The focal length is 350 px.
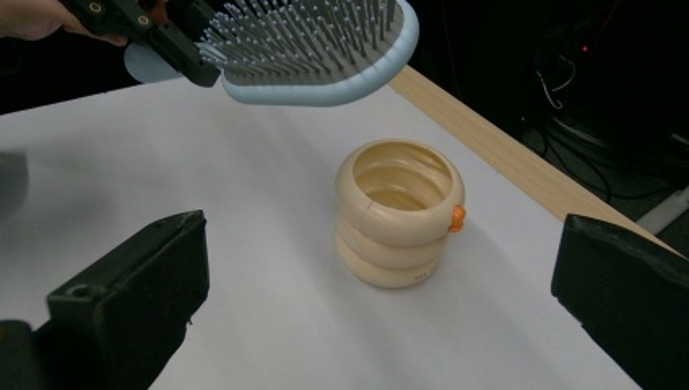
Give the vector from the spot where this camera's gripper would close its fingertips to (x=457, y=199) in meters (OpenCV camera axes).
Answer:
(0.075, -0.003, 0.150)

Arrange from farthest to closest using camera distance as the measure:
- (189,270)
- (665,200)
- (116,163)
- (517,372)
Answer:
(665,200), (116,163), (517,372), (189,270)

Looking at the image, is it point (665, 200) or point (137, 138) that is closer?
point (137, 138)

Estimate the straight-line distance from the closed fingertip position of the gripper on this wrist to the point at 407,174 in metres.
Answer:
0.220

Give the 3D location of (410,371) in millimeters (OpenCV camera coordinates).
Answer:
(51, 135, 270)

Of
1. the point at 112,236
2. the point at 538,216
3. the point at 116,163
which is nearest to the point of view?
the point at 112,236

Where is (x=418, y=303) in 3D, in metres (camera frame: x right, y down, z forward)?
(0.065, 0.095, 0.308)

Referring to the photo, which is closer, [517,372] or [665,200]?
[517,372]

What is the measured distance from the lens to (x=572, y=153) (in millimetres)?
1539

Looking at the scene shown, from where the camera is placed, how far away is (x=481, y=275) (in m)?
0.328

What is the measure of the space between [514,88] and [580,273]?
1.485 m

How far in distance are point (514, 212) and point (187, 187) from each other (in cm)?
36.0

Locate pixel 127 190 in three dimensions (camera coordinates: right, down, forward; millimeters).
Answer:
(-238, -4, 387)

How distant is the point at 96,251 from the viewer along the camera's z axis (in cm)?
33.4

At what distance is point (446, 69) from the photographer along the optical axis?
1.488 meters

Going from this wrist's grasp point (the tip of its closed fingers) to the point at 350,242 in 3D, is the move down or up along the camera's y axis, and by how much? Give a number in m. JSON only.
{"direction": "down", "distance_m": 0.033}

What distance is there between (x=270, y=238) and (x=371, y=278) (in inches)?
4.35

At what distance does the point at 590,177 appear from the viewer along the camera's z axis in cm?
143.7

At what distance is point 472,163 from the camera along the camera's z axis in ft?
1.420

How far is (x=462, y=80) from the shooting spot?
58.38 inches

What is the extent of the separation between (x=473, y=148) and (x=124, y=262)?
48.3cm

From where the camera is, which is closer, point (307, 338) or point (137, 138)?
point (307, 338)

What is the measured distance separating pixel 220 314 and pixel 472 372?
208mm

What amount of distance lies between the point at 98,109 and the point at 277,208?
0.319 meters

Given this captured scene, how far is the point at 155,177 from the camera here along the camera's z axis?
1.314 feet

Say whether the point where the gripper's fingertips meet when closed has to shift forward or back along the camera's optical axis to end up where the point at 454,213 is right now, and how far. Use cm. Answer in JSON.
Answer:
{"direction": "forward", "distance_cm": 14.6}

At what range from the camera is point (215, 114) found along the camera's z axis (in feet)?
1.594
